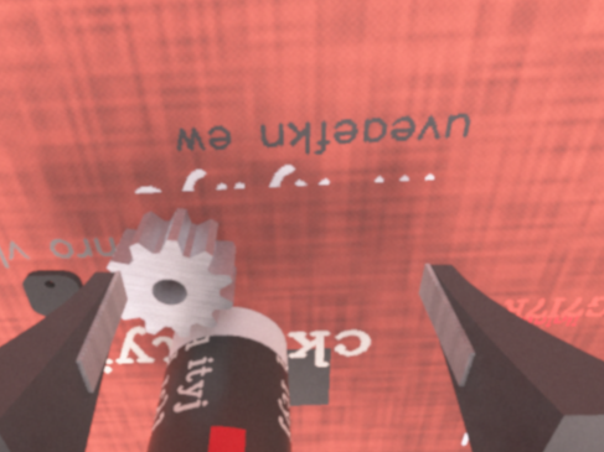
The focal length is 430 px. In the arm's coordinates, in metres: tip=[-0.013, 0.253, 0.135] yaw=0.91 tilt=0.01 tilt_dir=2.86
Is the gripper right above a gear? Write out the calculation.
Gear: at (179, 264)
Going straight down, the gripper lands at: (270, 205)
Error right in the picture ≈ -0.030 m
Error up in the picture ≈ -0.010 m
Picture right, in the arm's axes = (cos(yaw), sin(yaw)) = (cos(0.91), sin(0.91)) = (0.614, 0.790)
Picture up, in the arm's axes = (-sin(yaw), cos(yaw)) = (-0.790, 0.614)
Move = error right × picture right + error up × picture up = -0.030 × (0.614, 0.790) + (-0.010) × (-0.790, 0.614) = (-0.011, -0.030) m
New position = tip + move = (-0.013, 0.253) + (-0.011, -0.030) = (-0.024, 0.223) m
Length of the move = √((-0.011)² + (-0.030)²) = 0.032 m
Lined up (within 0.02 m)? 0.032 ≥ 0.02, so no
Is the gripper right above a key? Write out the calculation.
Key: at (50, 289)
Going straight down, the gripper lands at: (270, 205)
Error right in the picture ≈ -0.088 m
Error up in the picture ≈ -0.034 m
Picture right, in the arm's axes = (cos(yaw), sin(yaw)) = (cos(0.91), sin(0.91)) = (0.614, 0.790)
Picture up, in the arm's axes = (-sin(yaw), cos(yaw)) = (-0.790, 0.614)
Move = error right × picture right + error up × picture up = -0.088 × (0.614, 0.790) + (-0.034) × (-0.790, 0.614) = (-0.027, -0.090) m
New position = tip + move = (-0.013, 0.253) + (-0.027, -0.090) = (-0.040, 0.163) m
Length of the move = √((-0.027)² + (-0.090)²) = 0.094 m
Lined up (within 0.02 m)? 0.094 ≥ 0.02, so no
